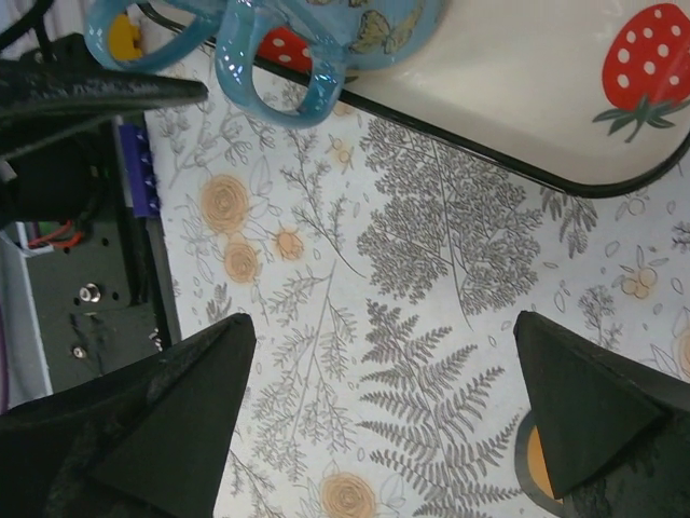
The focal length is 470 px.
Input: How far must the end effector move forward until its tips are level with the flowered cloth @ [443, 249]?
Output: 9.9 centimeters
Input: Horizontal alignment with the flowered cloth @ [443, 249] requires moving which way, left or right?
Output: right
